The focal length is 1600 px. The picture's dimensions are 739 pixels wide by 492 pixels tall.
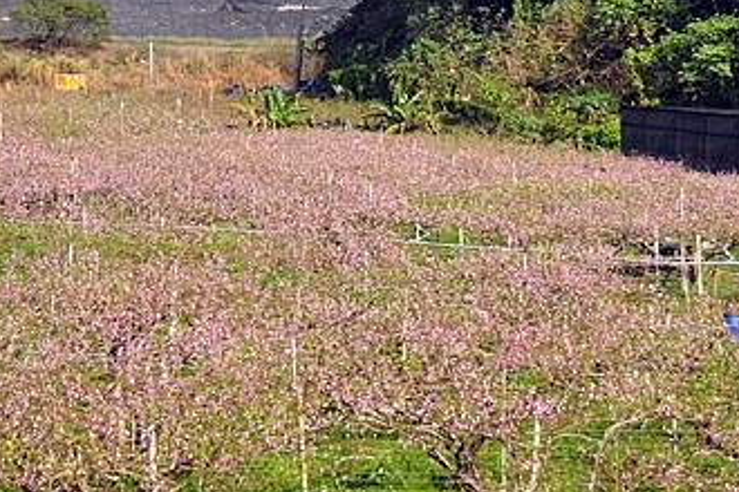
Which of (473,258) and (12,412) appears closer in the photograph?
(12,412)

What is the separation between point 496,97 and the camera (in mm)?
36185

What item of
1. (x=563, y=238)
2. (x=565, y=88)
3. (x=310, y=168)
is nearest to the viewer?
(x=563, y=238)

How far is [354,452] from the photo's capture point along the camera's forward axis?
31.8 ft

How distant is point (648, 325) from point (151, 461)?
15.3 feet

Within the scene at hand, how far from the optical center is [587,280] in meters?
13.2

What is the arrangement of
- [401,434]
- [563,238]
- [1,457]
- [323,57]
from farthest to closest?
[323,57] > [563,238] > [401,434] > [1,457]

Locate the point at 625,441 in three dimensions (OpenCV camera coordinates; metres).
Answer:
(1.54, 1.18, 9.54)

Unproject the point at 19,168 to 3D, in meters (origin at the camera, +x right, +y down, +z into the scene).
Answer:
(-4.93, -1.09, 22.66)

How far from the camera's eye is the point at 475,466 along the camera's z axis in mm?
8820

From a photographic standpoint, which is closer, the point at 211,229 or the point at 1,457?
the point at 1,457

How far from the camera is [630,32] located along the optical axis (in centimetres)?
3621

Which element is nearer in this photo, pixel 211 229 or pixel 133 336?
pixel 133 336

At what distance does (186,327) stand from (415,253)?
454 centimetres

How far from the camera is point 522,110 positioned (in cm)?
3610

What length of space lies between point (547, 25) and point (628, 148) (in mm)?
6068

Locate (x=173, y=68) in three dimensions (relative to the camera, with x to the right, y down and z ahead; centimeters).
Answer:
(-600, -545, 4918)

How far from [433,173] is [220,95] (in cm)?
1914

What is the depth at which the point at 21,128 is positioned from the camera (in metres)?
30.6

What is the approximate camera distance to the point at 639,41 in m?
36.4

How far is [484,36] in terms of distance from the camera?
39828 mm

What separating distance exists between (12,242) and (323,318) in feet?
22.7

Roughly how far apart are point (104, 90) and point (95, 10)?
10103 mm
